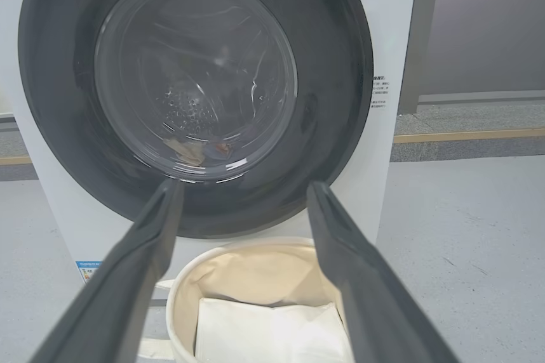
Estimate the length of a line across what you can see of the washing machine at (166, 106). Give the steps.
Real size ≈ 59.2 cm
Endpoints: (13, 106), (396, 106)
Size in pixels = 396 - 13 = 383 px
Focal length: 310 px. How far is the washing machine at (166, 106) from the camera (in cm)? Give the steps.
Depth = focal length * real size / size in pixels = 310 * 59.2 / 383 = 47.9 cm
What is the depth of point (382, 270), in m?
0.066
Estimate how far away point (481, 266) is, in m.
0.749
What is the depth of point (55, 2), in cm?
39.3
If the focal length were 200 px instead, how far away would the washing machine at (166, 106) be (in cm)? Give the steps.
Depth = focal length * real size / size in pixels = 200 * 59.2 / 383 = 30.9 cm
